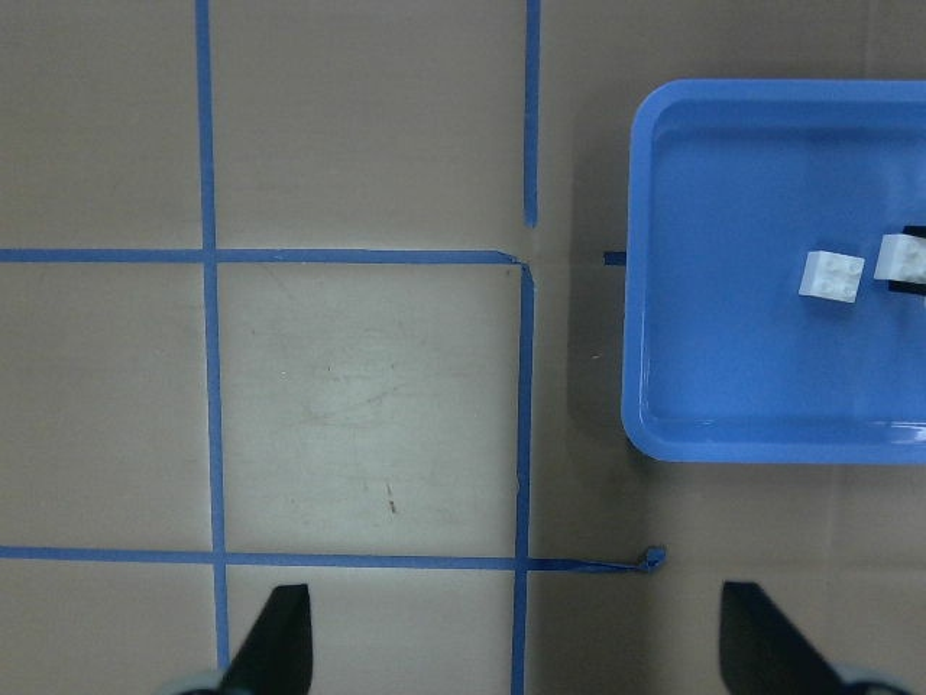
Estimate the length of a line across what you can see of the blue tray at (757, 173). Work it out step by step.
Physical size ≈ 26.3 cm
Endpoints: (774, 81), (774, 461)
Size in pixels = 461 - 81 = 380 px
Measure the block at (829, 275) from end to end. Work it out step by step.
Physical size ≈ 3.7 cm
Endpoints: (805, 271), (858, 281)
Size in pixels = √((858 - 805)² + (281 - 271)²) = 54 px
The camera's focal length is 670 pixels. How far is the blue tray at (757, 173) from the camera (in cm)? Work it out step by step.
Depth = focal length × physical size / size in pixels = 670 × 26.3 / 380 = 46.4 cm
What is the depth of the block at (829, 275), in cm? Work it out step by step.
Depth = focal length × physical size / size in pixels = 670 × 3.7 / 54 = 45.9 cm
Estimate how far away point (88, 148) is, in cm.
50.2
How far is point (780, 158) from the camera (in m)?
0.487
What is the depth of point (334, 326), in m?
0.513
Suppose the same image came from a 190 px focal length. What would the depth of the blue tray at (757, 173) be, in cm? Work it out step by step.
Depth = focal length × physical size / size in pixels = 190 × 26.3 / 380 = 13.2 cm
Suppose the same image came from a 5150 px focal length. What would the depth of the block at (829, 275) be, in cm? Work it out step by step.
Depth = focal length × physical size / size in pixels = 5150 × 3.7 / 54 = 352.9 cm
